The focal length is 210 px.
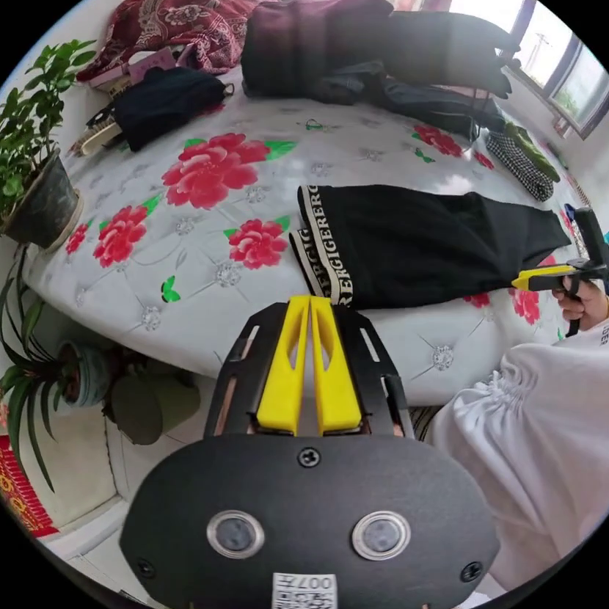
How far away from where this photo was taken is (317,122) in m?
0.30

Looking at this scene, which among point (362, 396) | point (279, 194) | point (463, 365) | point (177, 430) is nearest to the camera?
point (362, 396)

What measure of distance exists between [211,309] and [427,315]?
0.808 ft

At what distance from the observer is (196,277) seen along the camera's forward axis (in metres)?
0.22

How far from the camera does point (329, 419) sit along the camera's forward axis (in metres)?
0.06

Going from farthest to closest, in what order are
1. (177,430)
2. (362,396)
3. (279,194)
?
(177,430) > (279,194) > (362,396)

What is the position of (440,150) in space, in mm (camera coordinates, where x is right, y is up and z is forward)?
(295, 333, 309)

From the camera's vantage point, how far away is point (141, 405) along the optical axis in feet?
1.69

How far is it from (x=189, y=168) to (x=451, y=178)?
1.569 feet

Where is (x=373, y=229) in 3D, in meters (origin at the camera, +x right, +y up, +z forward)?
(0.080, 0.087, 0.222)

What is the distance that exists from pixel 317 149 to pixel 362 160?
0.08 metres

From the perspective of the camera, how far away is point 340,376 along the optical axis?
7.6 centimetres

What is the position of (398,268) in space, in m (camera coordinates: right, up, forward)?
(0.106, 0.041, 0.216)

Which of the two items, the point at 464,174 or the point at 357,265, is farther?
the point at 464,174

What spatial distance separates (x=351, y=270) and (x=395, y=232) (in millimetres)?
75

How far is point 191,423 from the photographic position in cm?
82.6

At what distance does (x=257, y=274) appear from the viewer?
0.736 ft

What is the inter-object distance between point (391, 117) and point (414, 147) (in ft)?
0.41

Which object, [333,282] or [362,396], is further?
[333,282]

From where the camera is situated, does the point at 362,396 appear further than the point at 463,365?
No

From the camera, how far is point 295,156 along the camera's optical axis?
0.908 ft

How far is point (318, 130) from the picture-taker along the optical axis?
29.9 centimetres

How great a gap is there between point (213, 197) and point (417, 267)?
11.33 inches
